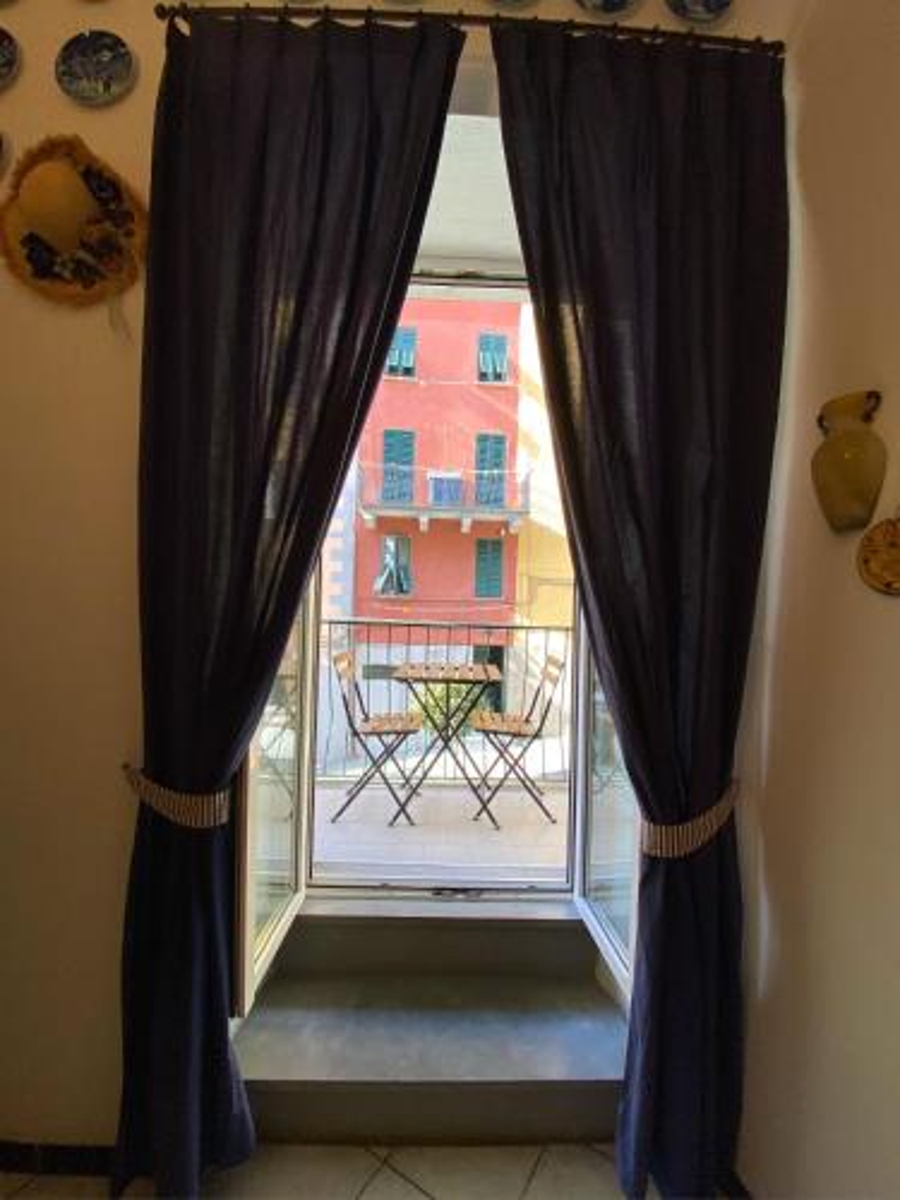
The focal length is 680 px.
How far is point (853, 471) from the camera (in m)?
1.168
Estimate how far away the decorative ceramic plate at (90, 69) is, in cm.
143.2
